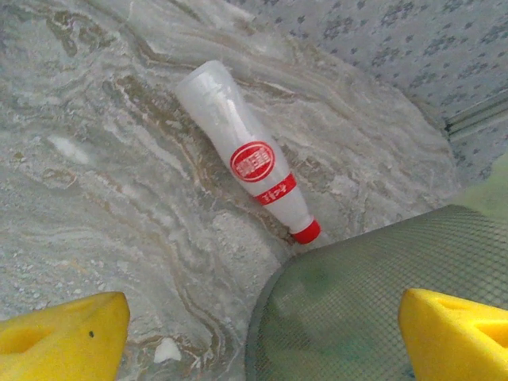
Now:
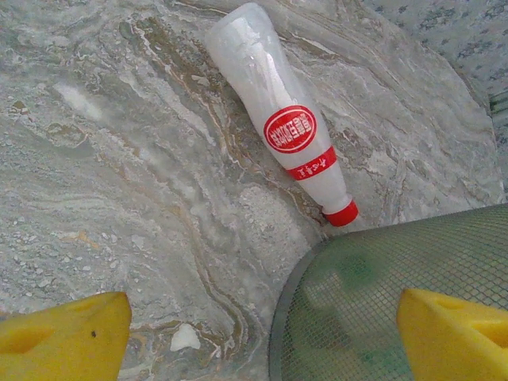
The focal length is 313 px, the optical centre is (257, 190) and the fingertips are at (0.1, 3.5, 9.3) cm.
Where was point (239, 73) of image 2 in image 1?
[206, 117]
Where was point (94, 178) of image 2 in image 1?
[83, 213]
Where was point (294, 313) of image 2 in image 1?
[265, 322]
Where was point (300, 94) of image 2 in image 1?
[259, 132]
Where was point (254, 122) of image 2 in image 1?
[222, 157]
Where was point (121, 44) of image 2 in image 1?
[105, 99]
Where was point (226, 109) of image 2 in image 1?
[198, 147]
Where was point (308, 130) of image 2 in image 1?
[267, 161]
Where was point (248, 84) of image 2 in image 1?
[214, 126]
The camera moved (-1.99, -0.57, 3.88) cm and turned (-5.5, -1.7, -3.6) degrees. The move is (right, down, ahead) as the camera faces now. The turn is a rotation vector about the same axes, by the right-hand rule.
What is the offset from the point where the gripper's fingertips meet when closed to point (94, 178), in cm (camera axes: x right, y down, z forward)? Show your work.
Match in image 1: (83, 213)
Lens distortion: small
With the camera's turn undone = (83, 213) rotated by (5.5, 1.7, 3.6) degrees = (95, 172)
Disparity in y = 172 − 178 = -6 px, too small to triangulate
Estimated depth ≈ 20.7 cm
Right of the camera ≈ -10.9 cm
Down from the camera ≈ -0.9 cm
From the fingertips = (right, down, depth) − fingertips = (-10.9, -0.9, 20.7) − (0.1, 3.5, 9.3) = (-11.0, -4.4, 11.4) cm
Is that point where the fingertips would close? no
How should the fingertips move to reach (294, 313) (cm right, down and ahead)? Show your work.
Match in image 1: (265, 322)
Lens distortion: small
With the camera's turn undone = (265, 322) rotated by (5.5, 1.7, 3.6) degrees = (267, 289)
Disparity in x = 267 − 294 = -27 px
Pixels from centre = 267 − 257 = 10 px
Depth = (focal length × move right − pixels from centre × move ahead) ÷ disparity = (313 × (-1.99) − 10 × 3.88) ÷ (-27) = (-622.87 − 38.8) ÷ (-27) = -661.67 ÷ (-27) = 24.5 cm
Right of the camera = (x − centre x) × depth ÷ focal length = (294 − 257) × 24.5 ÷ 313 = 2.9 cm
Down from the camera = (y − centre y) × depth ÷ focal length = (313 − 190) × 24.5 ÷ 313 = 9.6 cm
From the fingertips = (right, down, depth) − fingertips = (2.9, 9.6, 24.5) − (0.1, 3.5, 9.3) = (2.8, 6.1, 15.2) cm
Is that point where the fingertips would close? no
